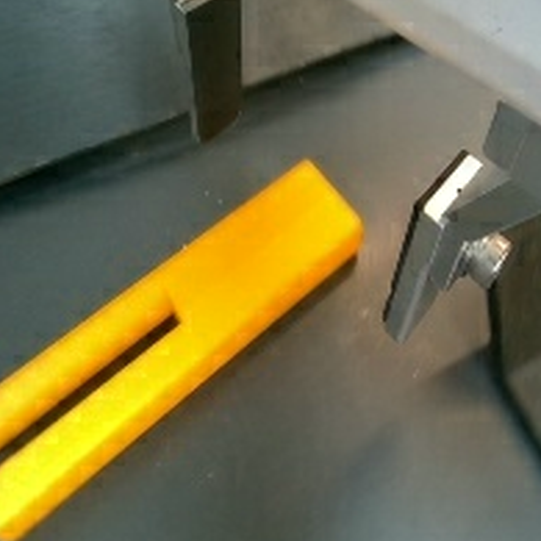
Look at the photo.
- Quick check: how far is point (x=51, y=178) from point (x=215, y=228)? Report lengths in cm.
- roughly 9.6 centimetres
- Point (x=215, y=228) nearer to the lens than point (x=253, y=522)?
- nope
- Does point (x=51, y=178) appear deeper in the image than point (x=253, y=303)?
- yep
